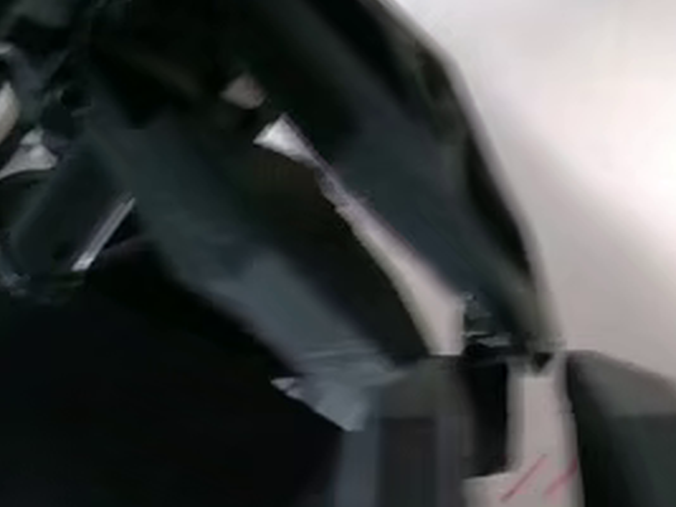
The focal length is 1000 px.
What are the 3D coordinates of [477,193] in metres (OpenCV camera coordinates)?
(0.015, -0.006, 0.104)

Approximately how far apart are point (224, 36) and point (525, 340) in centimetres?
5.6

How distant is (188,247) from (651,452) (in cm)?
6.5

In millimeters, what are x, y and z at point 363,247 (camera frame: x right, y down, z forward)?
(3, -1, 125)

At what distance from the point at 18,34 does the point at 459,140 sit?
2.42 inches

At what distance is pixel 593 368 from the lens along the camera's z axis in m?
0.09

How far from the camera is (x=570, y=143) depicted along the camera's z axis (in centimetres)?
30.8

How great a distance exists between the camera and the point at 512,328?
3.92 inches

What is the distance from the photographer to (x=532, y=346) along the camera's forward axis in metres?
0.10

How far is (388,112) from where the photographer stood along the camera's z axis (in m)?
0.11

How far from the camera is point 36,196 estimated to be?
16.2cm

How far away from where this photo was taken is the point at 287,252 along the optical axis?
113mm

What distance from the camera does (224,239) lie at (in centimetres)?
11.8

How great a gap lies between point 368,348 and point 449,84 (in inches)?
1.24

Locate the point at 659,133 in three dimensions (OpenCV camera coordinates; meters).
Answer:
(0.091, -0.034, 0.280)

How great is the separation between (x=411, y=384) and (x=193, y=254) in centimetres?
3.9

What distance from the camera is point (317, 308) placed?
109 millimetres
